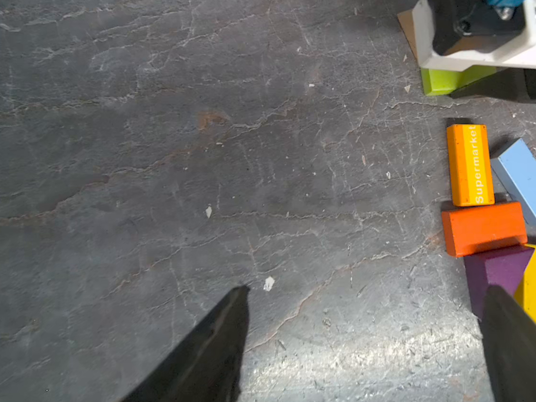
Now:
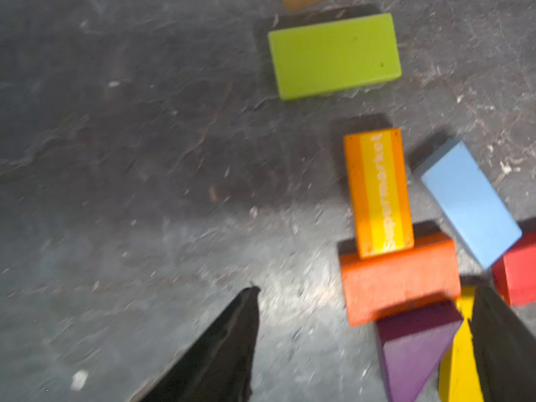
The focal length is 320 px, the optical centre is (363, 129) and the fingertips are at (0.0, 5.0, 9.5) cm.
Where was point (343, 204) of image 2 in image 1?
[444, 176]
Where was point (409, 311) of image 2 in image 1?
[494, 249]
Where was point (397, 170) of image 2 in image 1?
[484, 151]
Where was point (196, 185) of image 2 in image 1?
[354, 153]
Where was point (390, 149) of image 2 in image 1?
[480, 136]
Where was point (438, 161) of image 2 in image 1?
[505, 150]
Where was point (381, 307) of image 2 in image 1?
[474, 244]
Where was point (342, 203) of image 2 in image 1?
[444, 175]
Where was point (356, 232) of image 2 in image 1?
[455, 191]
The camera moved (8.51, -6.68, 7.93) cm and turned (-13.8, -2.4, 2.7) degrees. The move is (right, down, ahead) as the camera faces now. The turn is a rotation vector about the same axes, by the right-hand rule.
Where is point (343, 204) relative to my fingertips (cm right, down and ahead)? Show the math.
Match in image 1: (444, 176)
Lens distortion: small
Corrected for the turn = (444, 176) rotated by (13.8, 2.4, -2.7) degrees = (458, 94)
Parallax in x = 458 − 343 = 115 px
Pixels from centre = 458 − 363 = 95 px
Depth = (focal length × move right − pixels from centre × move ahead) ÷ parallax = (320 × 8.51 − 95 × 7.93) ÷ 115 = (2723.2 − 753.35) ÷ 115 = 1969.85 ÷ 115 = 17.1 cm
Right of the camera ≈ -1.1 cm
Down from the camera ≈ 3.7 cm
Offset = (right, down, depth) − fingertips = (-1.1, 3.7, 17.1) − (0.0, 5.0, 9.5) = (-1.1, -1.3, 7.6) cm
Between the fingers? no
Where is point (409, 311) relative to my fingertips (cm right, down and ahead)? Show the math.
Match in image 1: (494, 249)
Lens distortion: small
Corrected for the turn = (494, 249) rotated by (13.8, 2.4, -2.7) degrees = (506, 162)
Parallax in y = 162 − 311 = -149 px
Pixels from centre = 162 − 129 = 33 px
Depth = (focal length × move down − pixels from centre × move ahead) ÷ parallax = (320 × (-6.68) − 33 × 7.93) ÷ (-149) = (-2137.6 − 261.69) ÷ (-149) = -2399.29 ÷ (-149) = 16.1 cm
Right of the camera ≈ 2.3 cm
Down from the camera ≈ 8.6 cm
Offset = (right, down, depth) − fingertips = (2.3, 8.6, 16.1) − (0.0, 5.0, 9.5) = (2.3, 3.6, 6.6) cm
Between the fingers? no
